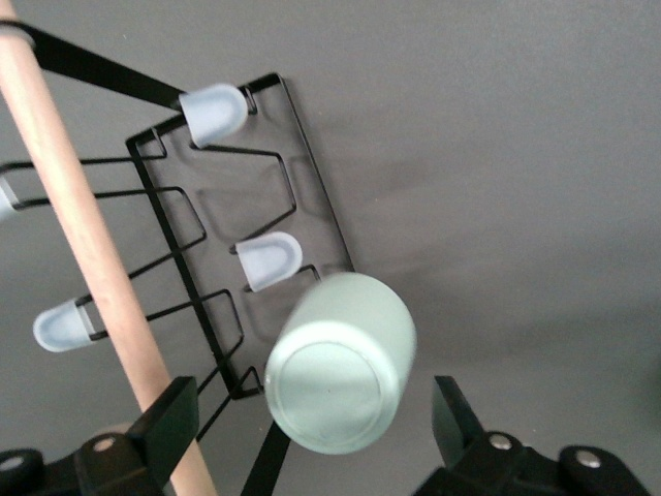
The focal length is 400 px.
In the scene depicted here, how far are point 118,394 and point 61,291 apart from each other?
10.2cm

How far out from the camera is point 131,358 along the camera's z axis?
146mm

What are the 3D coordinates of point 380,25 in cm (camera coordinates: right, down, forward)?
(3.4, -16.1, 28.6)

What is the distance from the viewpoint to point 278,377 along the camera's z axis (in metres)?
0.165

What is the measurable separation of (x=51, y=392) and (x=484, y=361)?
0.381 meters

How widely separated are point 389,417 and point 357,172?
191 mm

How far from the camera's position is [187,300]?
330 mm

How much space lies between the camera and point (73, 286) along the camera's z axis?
0.339m

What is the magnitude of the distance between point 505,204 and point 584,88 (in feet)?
0.315

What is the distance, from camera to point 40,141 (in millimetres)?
136

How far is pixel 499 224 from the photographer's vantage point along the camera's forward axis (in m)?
0.302

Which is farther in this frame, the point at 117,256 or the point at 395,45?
the point at 395,45

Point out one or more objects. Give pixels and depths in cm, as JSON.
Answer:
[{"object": "pale green cup", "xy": [341, 362], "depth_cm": 16.1}, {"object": "black cup holder", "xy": [222, 259], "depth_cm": 32.4}, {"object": "pale blue-tipped peg", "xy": [266, 259], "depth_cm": 16.0}, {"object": "light wooden rod handle", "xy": [88, 249], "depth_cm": 14.1}, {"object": "grey table", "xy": [496, 166], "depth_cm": 29.6}]

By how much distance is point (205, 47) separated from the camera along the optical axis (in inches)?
11.74

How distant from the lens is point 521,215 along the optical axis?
0.984ft

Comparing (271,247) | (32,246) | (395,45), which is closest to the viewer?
(271,247)

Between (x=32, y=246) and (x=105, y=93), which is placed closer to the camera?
(x=105, y=93)

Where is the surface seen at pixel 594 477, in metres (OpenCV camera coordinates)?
(0.059, 0.051, 0.089)
